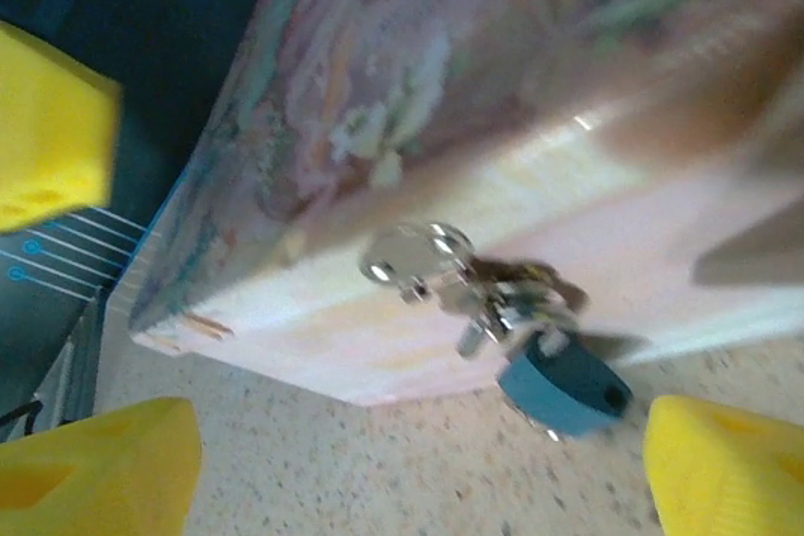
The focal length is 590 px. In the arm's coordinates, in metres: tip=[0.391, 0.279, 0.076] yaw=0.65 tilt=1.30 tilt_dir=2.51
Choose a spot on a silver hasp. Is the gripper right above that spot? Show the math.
Silver hasp: at (432, 265)
Going straight down, the gripper lands at: (640, 505)
Error right in the image: about 0.010 m (as if seen from straight overhead; perspective puts the point's pixel left of the landing spot)
Error up in the image: about 0.023 m
Image right, in the arm's axes = (cos(yaw), sin(yaw)) = (cos(0.65), sin(0.65)) = (0.796, 0.605)
Image up, in the arm's axes = (-sin(yaw), cos(yaw)) = (-0.605, 0.796)
Move = error right * image right + error up * image up = 0.010 * (0.796, 0.605) + 0.023 * (-0.605, 0.796) = (-0.006, 0.024) m
New position = tip + move = (0.391, 0.279) + (-0.006, 0.024) = (0.385, 0.303) m
Distance to move = sqrt((-0.006)^2 + 0.024^2) = 0.025 m
Lined up (within 0.02 m)? 0.025 >= 0.02, so no
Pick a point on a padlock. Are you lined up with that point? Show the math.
Padlock: at (568, 386)
Going straight down, the gripper lands at: (640, 505)
Error right in the image: about 0.003 m
Error up in the image: about 0.018 m
Image right, in the arm's axes = (cos(yaw), sin(yaw)) = (cos(0.65), sin(0.65)) = (0.796, 0.605)
Image up, in the arm's axes = (-sin(yaw), cos(yaw)) = (-0.605, 0.796)
Move = error right * image right + error up * image up = 0.003 * (0.796, 0.605) + 0.018 * (-0.605, 0.796) = (-0.009, 0.016) m
New position = tip + move = (0.391, 0.279) + (-0.009, 0.016) = (0.382, 0.295) m
Distance to move = sqrt((-0.009)^2 + 0.016^2) = 0.018 m
Lined up (within 0.02 m)? 0.018 < 0.02, so yes
